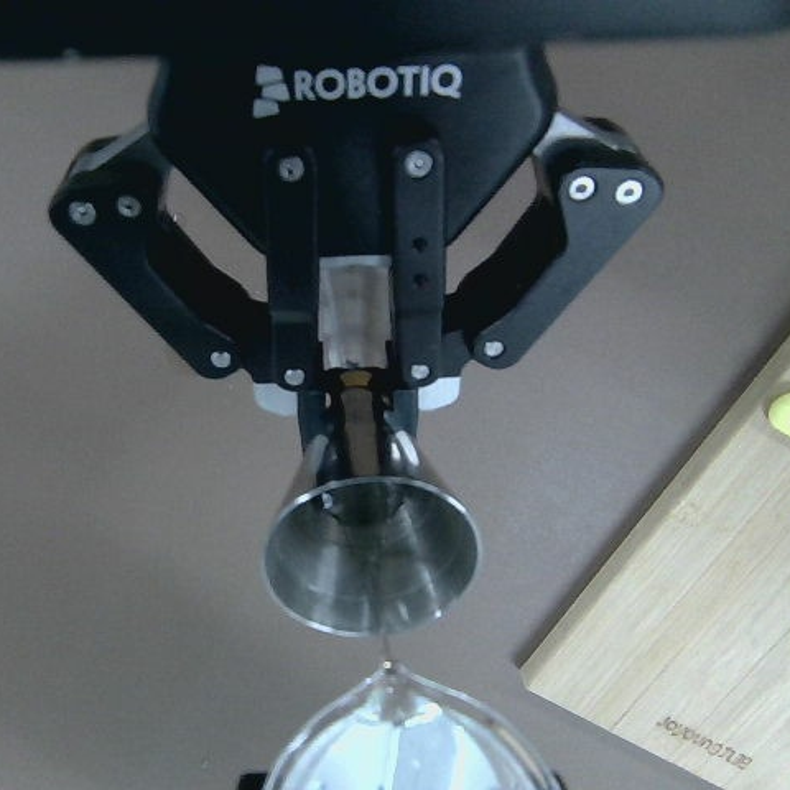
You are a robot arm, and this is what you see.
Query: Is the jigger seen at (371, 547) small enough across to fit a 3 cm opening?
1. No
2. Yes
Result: 1
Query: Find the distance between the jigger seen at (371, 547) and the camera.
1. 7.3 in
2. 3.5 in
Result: 1
